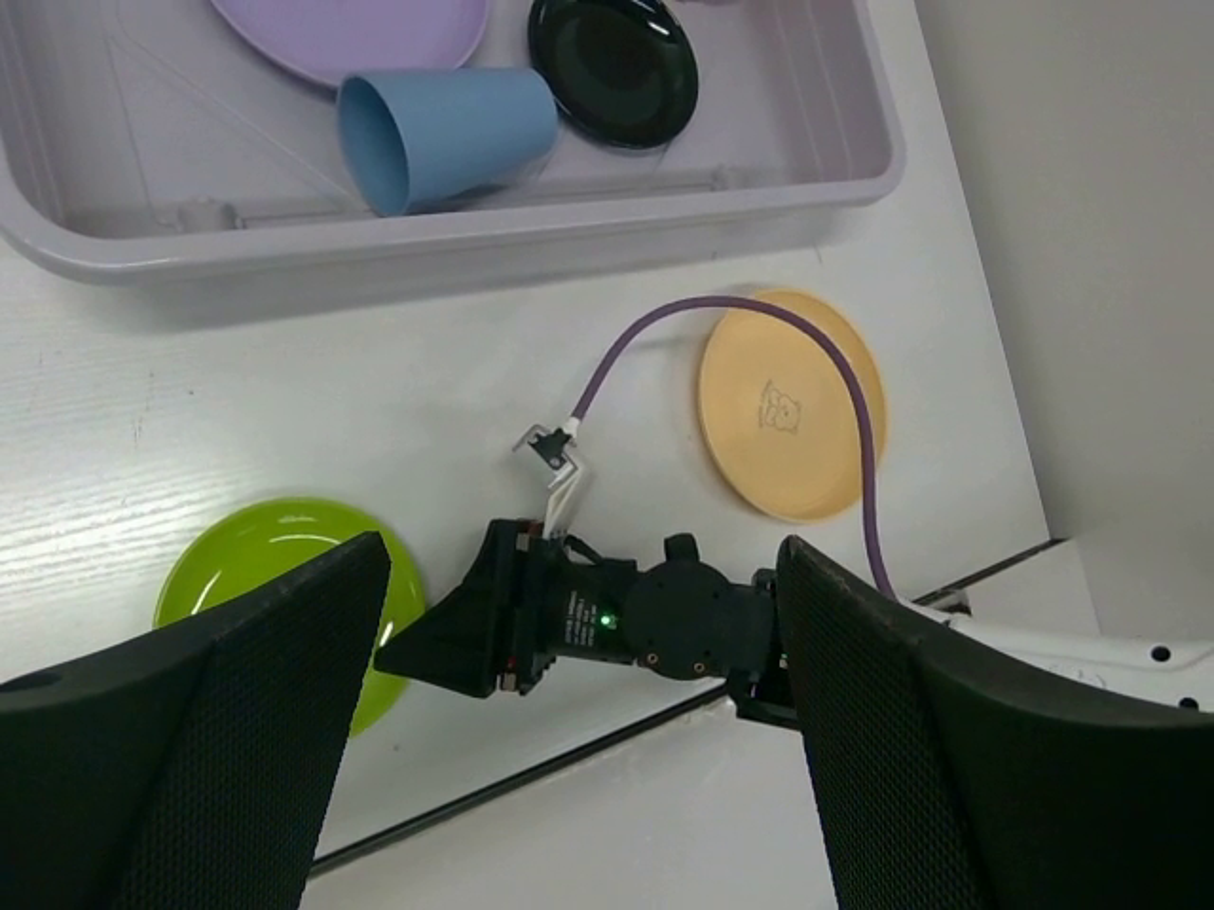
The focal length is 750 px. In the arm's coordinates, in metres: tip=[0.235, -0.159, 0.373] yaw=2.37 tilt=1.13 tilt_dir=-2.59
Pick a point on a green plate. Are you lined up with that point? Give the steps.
Green plate: pixel (262, 541)
Spot straight below the gripper: (332, 579)
Gap right in the picture ~ -0.043 m
Gap up in the picture ~ 0.021 m
Picture right, in the arm's axes = (cos(yaw), sin(yaw)) = (cos(2.37), sin(2.37)) = (-0.717, 0.697)
Picture up, in the arm's axes = (-sin(yaw), cos(yaw)) = (-0.697, -0.717)
Move = gap right * picture right + gap up * picture up = -0.043 * (-0.717, 0.697) + 0.021 * (-0.697, -0.717) = (0.016, -0.045) m
Target = tip + move = (0.235, -0.159) + (0.016, -0.045) = (0.251, -0.204) m
Distance to move = sqrt(0.016**2 + (-0.045)**2) = 0.048 m
Lined up (within 0.02 m)? 0.048 >= 0.02, so no
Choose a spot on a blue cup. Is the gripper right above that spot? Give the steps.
Blue cup: pixel (427, 133)
Spot straight below the gripper: (332, 579)
Gap right in the picture ~ 0.022 m
Gap up in the picture ~ 0.264 m
Picture right, in the arm's axes = (cos(yaw), sin(yaw)) = (cos(2.37), sin(2.37)) = (-0.717, 0.697)
Picture up, in the arm's axes = (-sin(yaw), cos(yaw)) = (-0.697, -0.717)
Move = gap right * picture right + gap up * picture up = 0.022 * (-0.717, 0.697) + 0.264 * (-0.697, -0.717) = (-0.200, -0.174) m
Target = tip + move = (0.235, -0.159) + (-0.200, -0.174) = (0.035, -0.333) m
Distance to move = sqrt((-0.200)**2 + (-0.174)**2) = 0.265 m
Lined up (within 0.02 m)? 0.265 >= 0.02, so no
